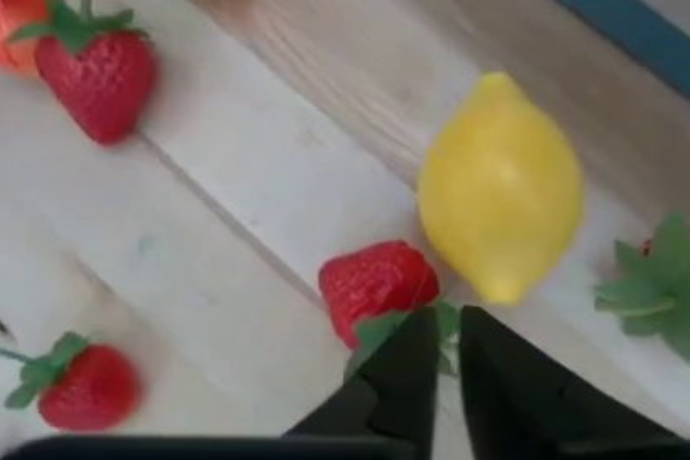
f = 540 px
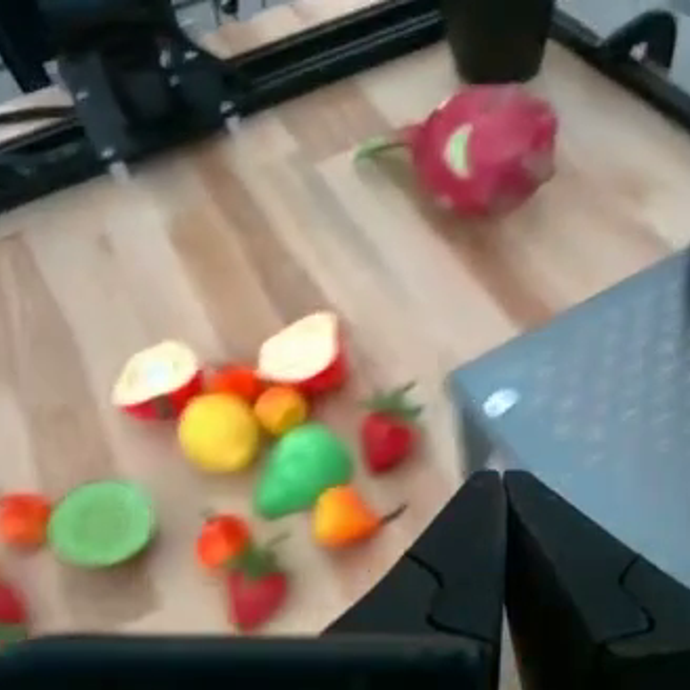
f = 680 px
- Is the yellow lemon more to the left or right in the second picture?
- Left
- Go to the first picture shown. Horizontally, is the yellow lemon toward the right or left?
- Right
